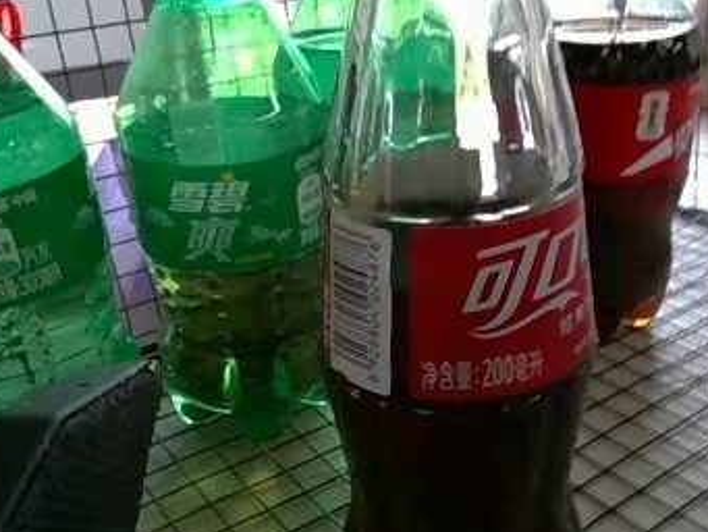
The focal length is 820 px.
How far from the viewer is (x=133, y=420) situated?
3.55 inches

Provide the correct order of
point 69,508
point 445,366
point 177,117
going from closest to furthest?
point 69,508
point 445,366
point 177,117

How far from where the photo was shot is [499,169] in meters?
0.140

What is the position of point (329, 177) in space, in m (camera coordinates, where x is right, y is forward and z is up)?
(-0.004, 0.150, 0.016)

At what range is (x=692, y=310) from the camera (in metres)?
0.317

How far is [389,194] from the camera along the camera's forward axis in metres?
0.141

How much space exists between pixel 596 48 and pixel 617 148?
0.032m

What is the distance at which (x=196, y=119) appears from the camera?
0.717ft

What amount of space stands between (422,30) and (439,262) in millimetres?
39

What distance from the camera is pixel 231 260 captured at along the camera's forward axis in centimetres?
23.1

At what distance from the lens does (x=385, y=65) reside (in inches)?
5.56

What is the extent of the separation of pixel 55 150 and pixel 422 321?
0.385ft

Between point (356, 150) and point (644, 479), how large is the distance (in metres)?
0.144

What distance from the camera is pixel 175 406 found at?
26.6 cm

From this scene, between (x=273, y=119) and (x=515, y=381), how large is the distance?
0.365 feet

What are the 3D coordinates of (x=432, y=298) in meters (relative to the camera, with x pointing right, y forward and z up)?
(0.014, 0.140, -0.006)

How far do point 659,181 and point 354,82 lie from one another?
162mm

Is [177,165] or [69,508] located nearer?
[69,508]

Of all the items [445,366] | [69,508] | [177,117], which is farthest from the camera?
[177,117]

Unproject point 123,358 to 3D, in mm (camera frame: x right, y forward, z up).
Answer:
(-69, 243, -28)

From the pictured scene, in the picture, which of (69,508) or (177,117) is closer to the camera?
(69,508)

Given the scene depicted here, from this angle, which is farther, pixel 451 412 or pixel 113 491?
pixel 451 412

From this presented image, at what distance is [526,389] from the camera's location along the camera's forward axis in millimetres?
146
